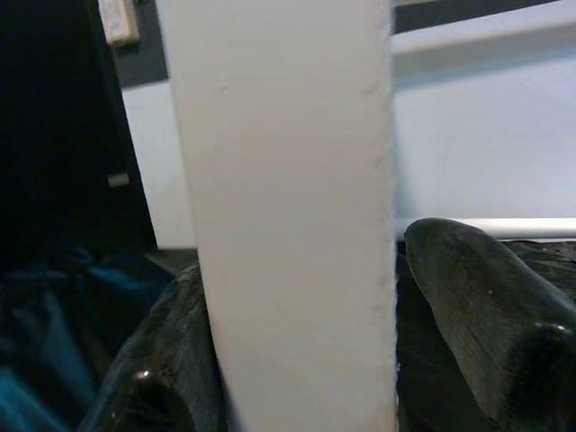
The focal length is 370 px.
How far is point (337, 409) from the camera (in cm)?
6.9
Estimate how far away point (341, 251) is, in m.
0.062
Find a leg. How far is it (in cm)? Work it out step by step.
Location: (288, 224)
Opposite edges: (193, 216), (392, 214)
Size in pixels = √((392 - 193)² + (216 - 214)²) = 199 px
Real size ≈ 3.4 cm
Depth = focal length · real size / size in pixels = 370 · 3.4 / 199 = 6.3 cm
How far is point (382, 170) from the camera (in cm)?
6.0
